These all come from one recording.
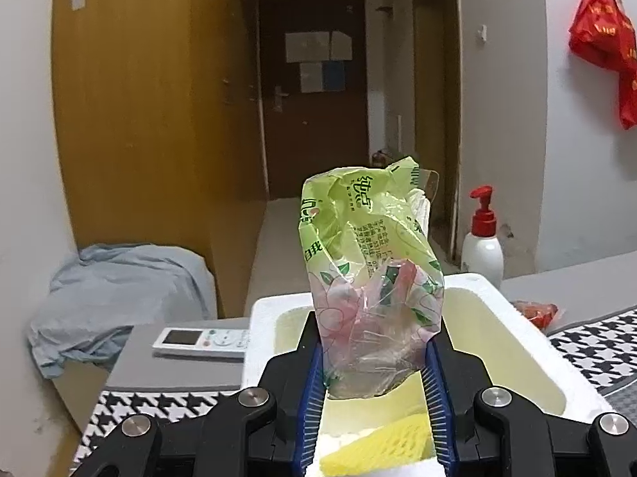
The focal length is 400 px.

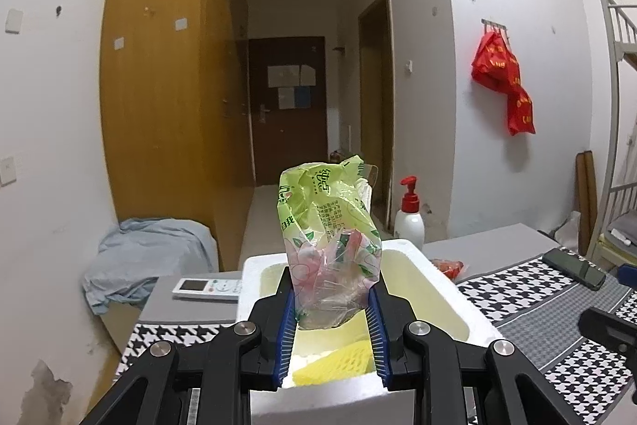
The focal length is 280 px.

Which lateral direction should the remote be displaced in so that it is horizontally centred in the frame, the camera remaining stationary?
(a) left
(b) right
(b)
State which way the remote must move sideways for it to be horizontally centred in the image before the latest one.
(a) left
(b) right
(b)
